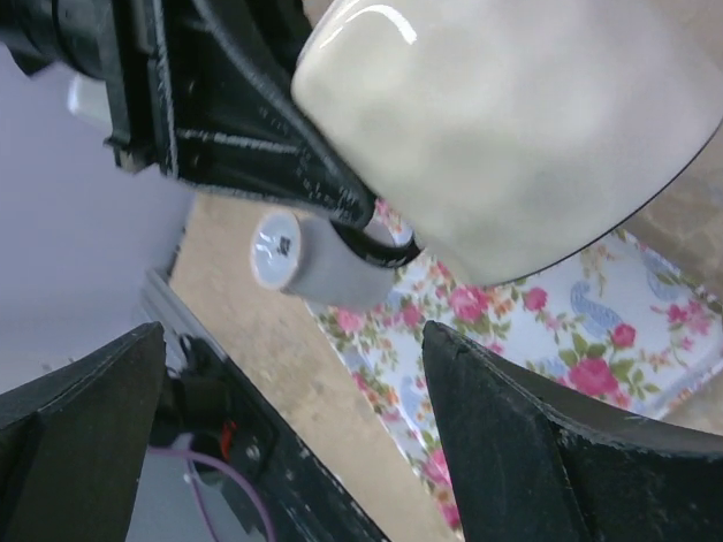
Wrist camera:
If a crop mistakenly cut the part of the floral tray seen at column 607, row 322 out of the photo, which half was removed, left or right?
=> right
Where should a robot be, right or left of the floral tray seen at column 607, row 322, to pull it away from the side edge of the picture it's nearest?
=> left
